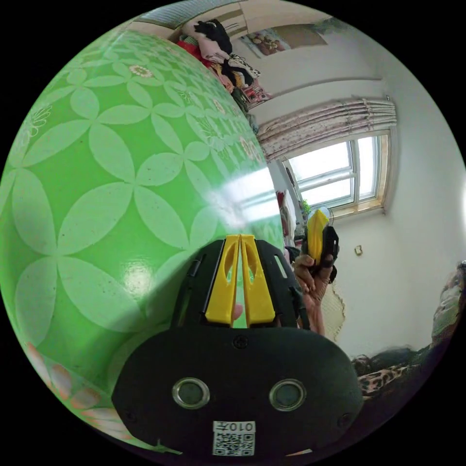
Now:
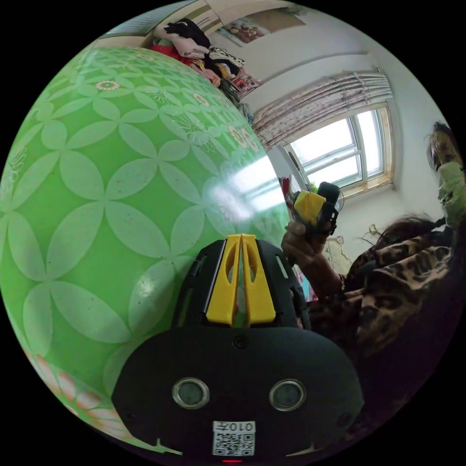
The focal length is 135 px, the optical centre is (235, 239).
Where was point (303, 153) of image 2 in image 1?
[299, 170]
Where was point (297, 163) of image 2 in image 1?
[293, 180]
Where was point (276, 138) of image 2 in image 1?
[276, 152]
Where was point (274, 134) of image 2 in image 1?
[275, 149]
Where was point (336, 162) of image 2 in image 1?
[330, 183]
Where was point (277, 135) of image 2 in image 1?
[277, 150]
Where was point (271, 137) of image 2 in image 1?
[272, 151]
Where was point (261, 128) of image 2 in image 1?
[263, 141]
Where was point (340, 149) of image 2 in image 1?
[335, 171]
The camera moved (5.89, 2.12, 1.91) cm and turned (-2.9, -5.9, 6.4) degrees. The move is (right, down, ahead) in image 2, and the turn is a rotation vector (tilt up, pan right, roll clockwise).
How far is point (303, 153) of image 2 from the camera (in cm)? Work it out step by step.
In image 1: (299, 170)
Lens distortion: too large to triangulate
Estimated depth ≈ 264.7 cm
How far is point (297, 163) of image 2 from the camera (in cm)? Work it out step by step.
In image 1: (293, 180)
Lens distortion: too large to triangulate
Estimated depth ≈ 274.5 cm
